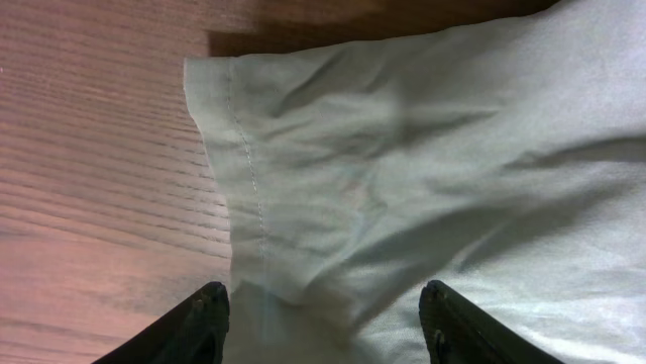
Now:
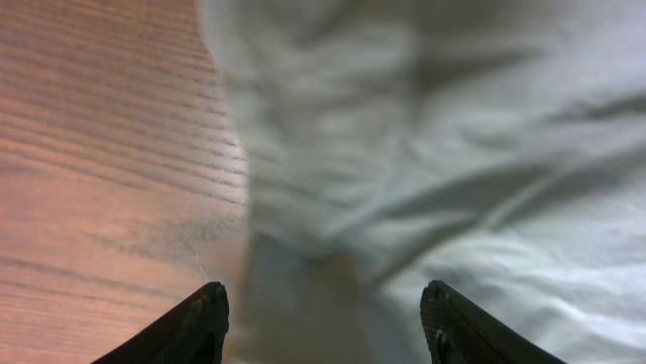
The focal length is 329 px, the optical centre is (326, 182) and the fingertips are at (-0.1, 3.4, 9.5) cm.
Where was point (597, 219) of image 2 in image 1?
[556, 257]
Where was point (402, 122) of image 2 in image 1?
[373, 175]
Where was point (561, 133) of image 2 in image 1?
[516, 180]
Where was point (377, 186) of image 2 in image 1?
[350, 233]
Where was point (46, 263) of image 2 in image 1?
[43, 322]
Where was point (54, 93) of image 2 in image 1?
[59, 165]
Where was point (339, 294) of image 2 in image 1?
[319, 338]
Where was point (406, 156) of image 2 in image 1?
[377, 204]
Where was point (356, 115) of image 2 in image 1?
[331, 169]
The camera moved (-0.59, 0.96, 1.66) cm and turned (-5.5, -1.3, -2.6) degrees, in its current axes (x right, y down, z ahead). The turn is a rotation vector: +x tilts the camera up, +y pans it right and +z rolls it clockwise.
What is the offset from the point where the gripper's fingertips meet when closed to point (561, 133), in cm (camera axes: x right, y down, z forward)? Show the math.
Match in image 1: (516, 180)
Lens distortion: small
With the camera's turn undone = (516, 180) rotated by (5.5, 1.3, 2.6) degrees = (527, 157)
Disparity in x = 527 - 561 = -34 px
Pixels from centre = 527 - 326 = 201 px
Depth = (focal length × move right - pixels from centre × move ahead) / disparity = (329 × (-0.59) - 201 × 1.66) / (-34) = (-194.11 - 333.66) / (-34) = -527.77 / (-34) = 15.5 cm
Right of the camera ≈ 11.3 cm
Down from the camera ≈ -2.3 cm
Offset = (right, down, depth) - fingertips = (11.3, -2.3, 15.5) - (-0.1, 3.4, 9.5) = (11.4, -5.7, 6.0) cm
Would closing now pinch that exact spot? no
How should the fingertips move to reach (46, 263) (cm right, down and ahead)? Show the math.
Match in image 1: (43, 322)
Lens distortion: small
With the camera's turn undone = (43, 322) rotated by (5.5, 1.3, 2.6) degrees = (60, 272)
Disparity in x = 60 - 46 = 14 px
Pixels from centre = 60 - 326 = -266 px
Depth = (focal length × move right - pixels from centre × move ahead) / disparity = (329 × (-0.59) - (-266) × 1.66) / 14 = (-194.11 - (-441.56)) / 14 = 247.45 / 14 = 17.7 cm
Right of the camera = (x - centre x) × depth / focal length = (46 - 326) × 17.7 / 329 = -15.1 cm
Down from the camera = (y - centre y) × depth / focal length = (263 - 182) × 17.7 / 329 = 4.4 cm
Offset = (right, down, depth) - fingertips = (-15.1, 4.4, 17.7) - (-0.1, 3.4, 9.5) = (-15.0, 1.0, 8.2) cm
Would closing now pinch that exact spot? no
